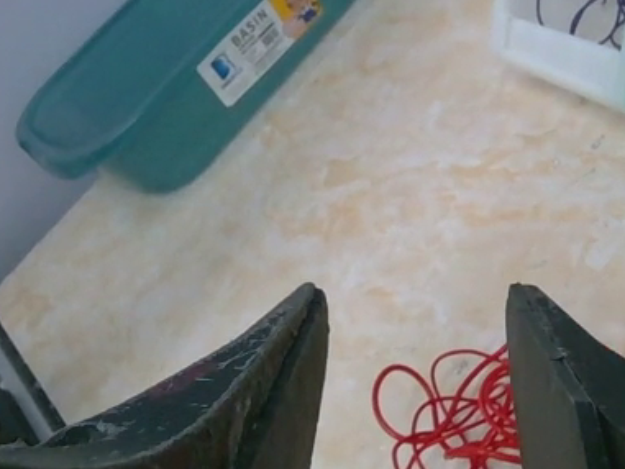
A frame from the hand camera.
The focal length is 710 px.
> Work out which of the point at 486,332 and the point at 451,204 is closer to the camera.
The point at 486,332.
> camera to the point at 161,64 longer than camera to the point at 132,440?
Yes.
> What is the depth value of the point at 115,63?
0.759 meters.
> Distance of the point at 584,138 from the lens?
0.378 meters.
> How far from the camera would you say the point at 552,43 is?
0.378 meters.
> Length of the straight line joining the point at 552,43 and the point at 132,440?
0.362 meters.
